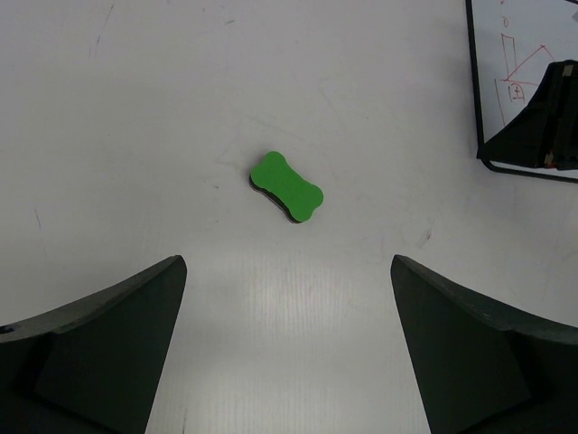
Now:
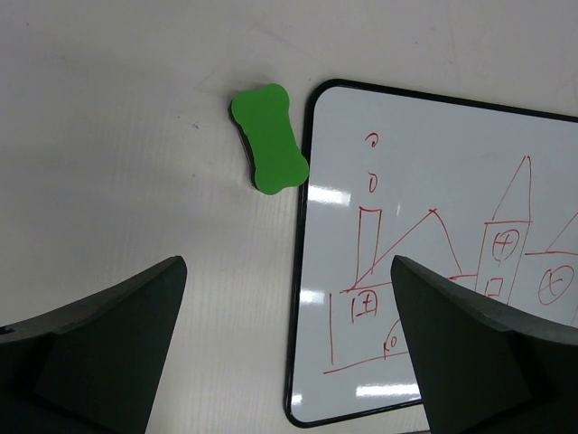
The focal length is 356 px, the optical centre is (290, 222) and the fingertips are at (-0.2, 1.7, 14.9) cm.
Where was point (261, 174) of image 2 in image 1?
[294, 209]
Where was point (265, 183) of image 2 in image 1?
[299, 214]
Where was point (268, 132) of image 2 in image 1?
[285, 182]
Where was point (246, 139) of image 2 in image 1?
[272, 195]
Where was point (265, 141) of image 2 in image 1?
[285, 188]
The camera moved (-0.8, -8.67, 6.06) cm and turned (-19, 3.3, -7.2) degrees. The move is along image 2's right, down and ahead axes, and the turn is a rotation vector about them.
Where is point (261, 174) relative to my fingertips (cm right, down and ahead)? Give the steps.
Match in image 1: (294, 209)
Lens distortion: small
Corrected for the turn = (294, 209) rotated by (19, -3.3, 7.2) degrees = (282, 84)
Shift in y = 84 - 174 = -90 px
Pixels from centre = 84 - 222 = -138 px
Depth = (focal length * move down - pixels from centre * move ahead) / shift = (356 * (-8.67) - (-138) * 6.06) / (-90) = (-3086.52 - (-836.28)) / (-90) = -2250.24 / (-90) = 25.0 cm
Right of the camera = (x - centre x) * depth / focal length = (261 - 290) * 25.0 / 356 = -2.0 cm
Down from the camera = (y - centre y) * depth / focal length = (174 - 222) * 25.0 / 356 = -3.4 cm
Offset = (right, down, depth) - fingertips = (-2.0, -3.4, 25.0) - (-0.2, 1.7, 14.9) = (-1.8, -5.1, 10.1) cm
Would the fingertips close on that exact spot? no
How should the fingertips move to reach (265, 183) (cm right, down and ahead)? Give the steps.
Match in image 1: (299, 214)
Lens distortion: small
Corrected for the turn = (299, 214) rotated by (19, -3.3, 7.2) degrees = (287, 91)
Shift in y = 91 - 183 = -92 px
Pixels from centre = 91 - 222 = -131 px
Depth = (focal length * move down - pixels from centre * move ahead) / shift = (356 * (-8.67) - (-131) * 6.06) / (-92) = (-3086.52 - (-793.86)) / (-92) = -2292.66 / (-92) = 24.9 cm
Right of the camera = (x - centre x) * depth / focal length = (265 - 290) * 24.9 / 356 = -1.7 cm
Down from the camera = (y - centre y) * depth / focal length = (183 - 222) * 24.9 / 356 = -2.7 cm
Offset = (right, down, depth) - fingertips = (-1.7, -2.7, 24.9) - (-0.2, 1.7, 14.9) = (-1.5, -4.4, 10.0) cm
Would the fingertips close on that exact spot? no
